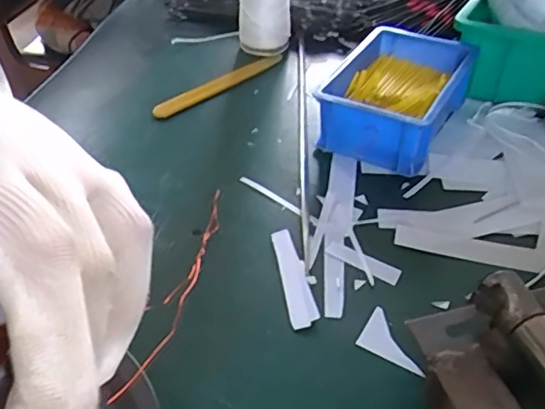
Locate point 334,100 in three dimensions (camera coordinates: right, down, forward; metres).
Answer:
(0.049, -0.083, 0.453)

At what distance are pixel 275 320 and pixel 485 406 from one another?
0.421 ft

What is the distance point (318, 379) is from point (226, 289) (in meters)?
0.090

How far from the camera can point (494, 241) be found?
15.84 inches

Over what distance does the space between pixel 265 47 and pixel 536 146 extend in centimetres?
28.8

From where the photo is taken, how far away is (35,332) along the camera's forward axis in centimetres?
13.3

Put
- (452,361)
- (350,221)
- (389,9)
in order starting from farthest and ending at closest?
(389,9) → (350,221) → (452,361)

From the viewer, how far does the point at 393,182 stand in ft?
1.494

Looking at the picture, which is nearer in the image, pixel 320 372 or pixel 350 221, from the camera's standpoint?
pixel 320 372

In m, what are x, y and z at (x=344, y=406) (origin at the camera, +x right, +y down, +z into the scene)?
(0.039, 0.110, 0.309)

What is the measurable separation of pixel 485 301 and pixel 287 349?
114 mm

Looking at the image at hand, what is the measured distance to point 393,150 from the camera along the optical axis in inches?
17.62

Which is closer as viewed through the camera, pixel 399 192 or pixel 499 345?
pixel 499 345

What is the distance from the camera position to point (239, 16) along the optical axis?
0.626 meters

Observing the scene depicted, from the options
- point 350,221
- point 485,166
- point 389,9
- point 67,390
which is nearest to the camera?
point 67,390

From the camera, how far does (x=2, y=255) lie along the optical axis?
13.7 centimetres

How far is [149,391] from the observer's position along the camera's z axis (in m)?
0.297

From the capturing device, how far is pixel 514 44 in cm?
49.0

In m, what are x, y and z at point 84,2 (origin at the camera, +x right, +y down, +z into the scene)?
(-0.391, -0.420, 1.158)

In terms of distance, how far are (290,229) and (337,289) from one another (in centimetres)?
6.3

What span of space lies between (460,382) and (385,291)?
94mm

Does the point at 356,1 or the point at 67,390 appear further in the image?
the point at 356,1

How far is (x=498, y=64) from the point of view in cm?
51.9
